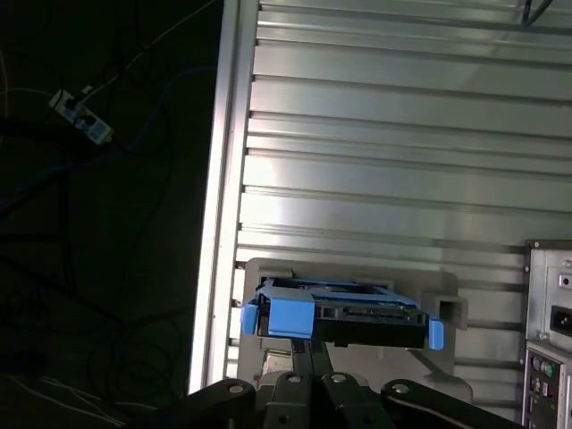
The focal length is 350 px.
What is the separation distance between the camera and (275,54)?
37.6cm

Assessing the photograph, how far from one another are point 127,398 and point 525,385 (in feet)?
3.98

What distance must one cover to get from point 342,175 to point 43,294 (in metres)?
1.22

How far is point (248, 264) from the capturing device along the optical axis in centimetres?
36.0

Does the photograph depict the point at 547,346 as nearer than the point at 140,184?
Yes

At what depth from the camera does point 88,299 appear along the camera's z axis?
117.4 centimetres

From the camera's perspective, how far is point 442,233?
36.6 centimetres

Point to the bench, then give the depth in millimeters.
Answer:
(403,135), 371 millimeters

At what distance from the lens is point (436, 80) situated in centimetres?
37.4

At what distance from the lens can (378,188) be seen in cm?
36.8

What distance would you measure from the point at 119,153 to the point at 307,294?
115.5 cm

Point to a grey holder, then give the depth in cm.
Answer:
[349,268], 36.2 cm

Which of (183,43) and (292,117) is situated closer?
(292,117)

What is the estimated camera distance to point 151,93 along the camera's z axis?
47.57 inches

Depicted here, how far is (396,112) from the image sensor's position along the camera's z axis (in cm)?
37.2

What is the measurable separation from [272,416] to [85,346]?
1.33 m

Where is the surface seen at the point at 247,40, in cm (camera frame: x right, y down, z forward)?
(-4.2, -19.1, 37.5)

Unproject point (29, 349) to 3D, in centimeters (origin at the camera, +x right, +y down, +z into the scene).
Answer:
(-86.0, 43.5, 116.9)
